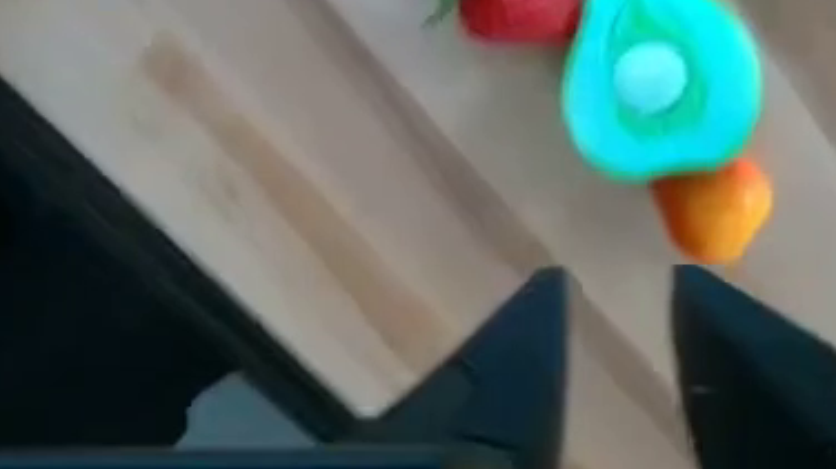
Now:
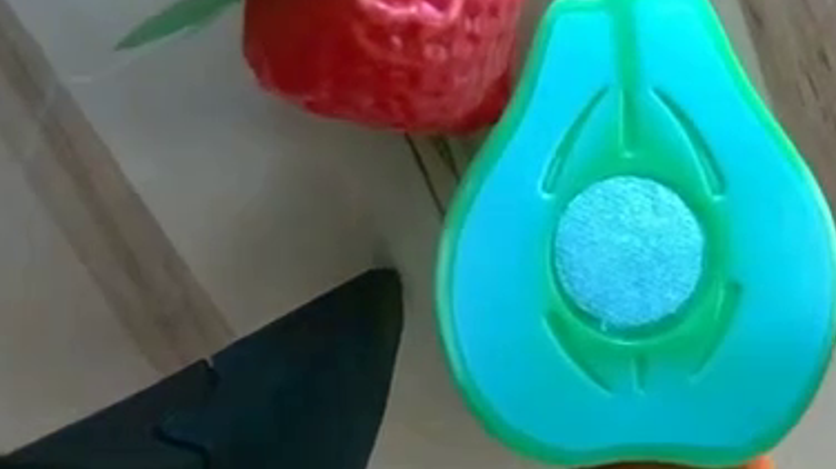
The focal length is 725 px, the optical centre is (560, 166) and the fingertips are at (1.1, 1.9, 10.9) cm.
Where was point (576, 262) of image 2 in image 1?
[625, 86]
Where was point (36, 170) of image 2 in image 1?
[377, 107]
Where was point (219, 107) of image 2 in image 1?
[453, 55]
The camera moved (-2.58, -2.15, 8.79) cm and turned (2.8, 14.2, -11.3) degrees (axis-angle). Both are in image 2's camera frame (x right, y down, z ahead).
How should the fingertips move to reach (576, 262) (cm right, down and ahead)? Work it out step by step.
In image 1: (625, 86)
Lens distortion: small
With the camera's turn undone = (625, 86) rotated by (-2.8, -14.2, 11.3) degrees = (456, 118)
Disparity in y = 118 - 262 = -144 px
Pixels from centre = 118 - 166 = -48 px
Depth = (focal length · move down - pixels from centre · move ahead) / disparity = (725 · (-2.15) - (-48) · 8.79) / (-144) = (-1558.75 - (-421.92)) / (-144) = -1136.83 / (-144) = 7.9 cm
Right of the camera = (x - centre x) · depth / focal length = (576 - 560) · 7.9 / 725 = 0.2 cm
Down from the camera = (y - centre y) · depth / focal length = (262 - 166) · 7.9 / 725 = 1.0 cm
Offset = (right, down, depth) - fingertips = (0.2, 1.0, 7.9) - (1.1, 1.9, 10.9) = (-0.9, -0.9, -3.0) cm
Between the fingers? maybe
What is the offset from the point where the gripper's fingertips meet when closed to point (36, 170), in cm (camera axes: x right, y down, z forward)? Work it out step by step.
In image 1: (377, 107)
Lens distortion: small
With the camera's turn undone = (377, 107) rotated by (-2.8, -14.2, 11.3) degrees = (185, 82)
Disparity in x = 185 - 36 = 149 px
Pixels from centre = 185 - 560 = -375 px
Depth = (focal length · move right - pixels from centre · move ahead) / disparity = (725 · (-2.58) - (-375) · 8.79) / 149 = (-1870.5 - (-3296.25)) / 149 = 1425.75 / 149 = 9.6 cm
Right of the camera = (x - centre x) · depth / focal length = (36 - 560) · 9.6 / 725 = -6.9 cm
Down from the camera = (y - centre y) · depth / focal length = (170 - 166) · 9.6 / 725 = 0.1 cm
Offset = (right, down, depth) - fingertips = (-6.9, 0.1, 9.6) - (1.1, 1.9, 10.9) = (-8.0, -1.8, -1.3) cm
Between the fingers? no
